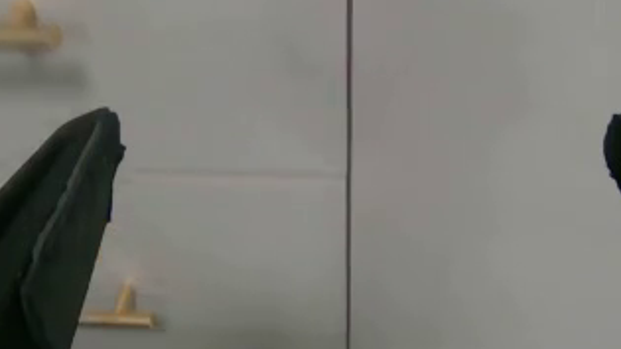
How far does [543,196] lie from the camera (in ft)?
1.38

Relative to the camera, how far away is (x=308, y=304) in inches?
20.56

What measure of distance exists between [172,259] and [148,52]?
190mm

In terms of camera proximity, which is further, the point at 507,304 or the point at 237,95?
the point at 507,304

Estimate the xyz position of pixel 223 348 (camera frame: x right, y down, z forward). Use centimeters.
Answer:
(-7.6, 15.2, 57.1)

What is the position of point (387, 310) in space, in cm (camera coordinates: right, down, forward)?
(6.4, 11.1, 52.7)

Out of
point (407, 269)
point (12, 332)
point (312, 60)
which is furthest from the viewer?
point (407, 269)

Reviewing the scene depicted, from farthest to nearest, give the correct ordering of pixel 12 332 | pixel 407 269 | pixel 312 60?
pixel 407 269 > pixel 312 60 > pixel 12 332

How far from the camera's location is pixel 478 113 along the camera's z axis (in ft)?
1.20

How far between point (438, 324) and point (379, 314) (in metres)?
0.05

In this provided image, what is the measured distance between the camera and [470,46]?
0.33 metres

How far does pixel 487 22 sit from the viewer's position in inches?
12.52

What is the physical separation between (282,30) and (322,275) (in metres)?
0.22

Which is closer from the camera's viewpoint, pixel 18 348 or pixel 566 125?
pixel 18 348

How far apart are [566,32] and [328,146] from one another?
0.15 metres

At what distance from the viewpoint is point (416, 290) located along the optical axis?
506 mm

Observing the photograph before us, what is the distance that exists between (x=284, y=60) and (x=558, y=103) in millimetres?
158

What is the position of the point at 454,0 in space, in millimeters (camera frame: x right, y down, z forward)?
(71, -86, 309)

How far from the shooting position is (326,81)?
1.149 feet

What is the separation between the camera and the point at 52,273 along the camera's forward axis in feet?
0.32

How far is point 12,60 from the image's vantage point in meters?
0.34

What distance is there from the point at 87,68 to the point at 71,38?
20 millimetres

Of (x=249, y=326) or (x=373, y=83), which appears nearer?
(x=373, y=83)
